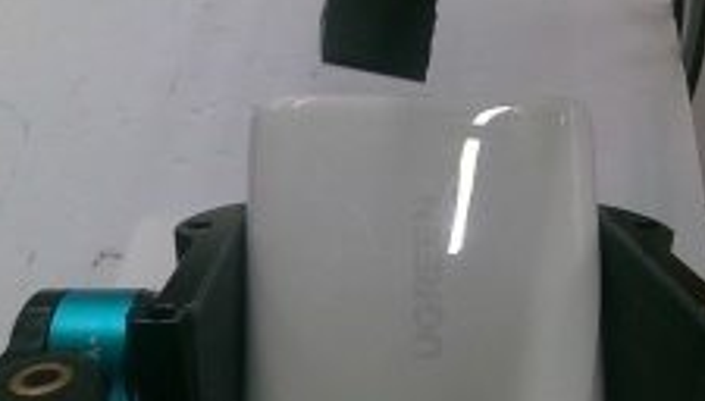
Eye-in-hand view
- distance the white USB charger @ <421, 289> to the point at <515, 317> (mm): 11
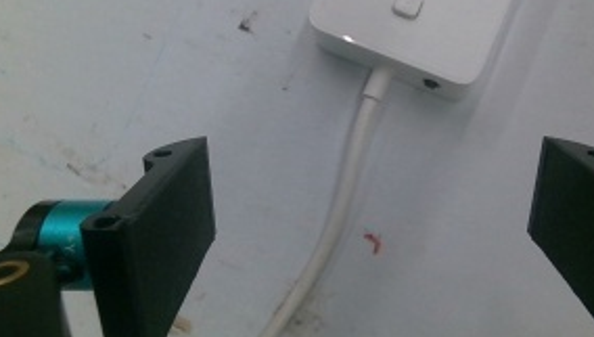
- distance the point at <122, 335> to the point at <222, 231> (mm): 166
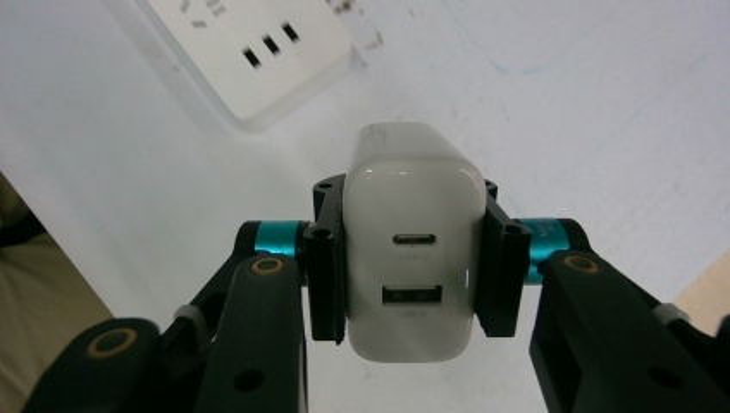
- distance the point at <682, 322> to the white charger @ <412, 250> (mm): 52
